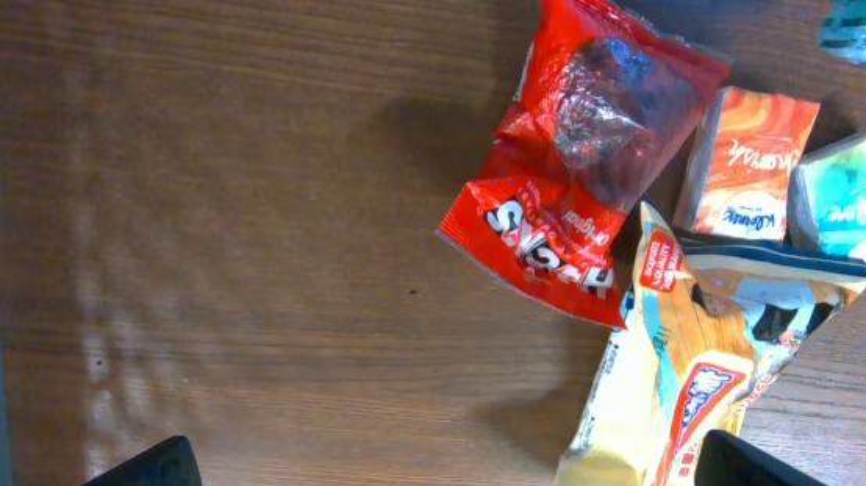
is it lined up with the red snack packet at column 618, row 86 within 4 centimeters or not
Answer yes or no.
no

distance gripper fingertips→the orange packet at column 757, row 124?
Close to 24.8 centimeters.

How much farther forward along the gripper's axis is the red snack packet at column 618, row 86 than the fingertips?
18.7 centimeters forward.

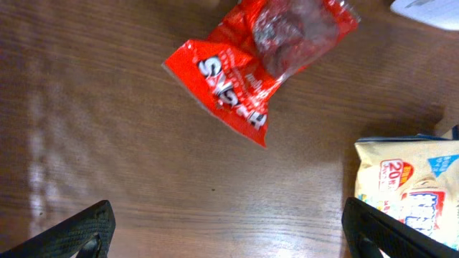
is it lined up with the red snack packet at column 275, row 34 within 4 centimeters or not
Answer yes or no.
no

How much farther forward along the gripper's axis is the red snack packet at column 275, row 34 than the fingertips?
13.6 centimeters forward.

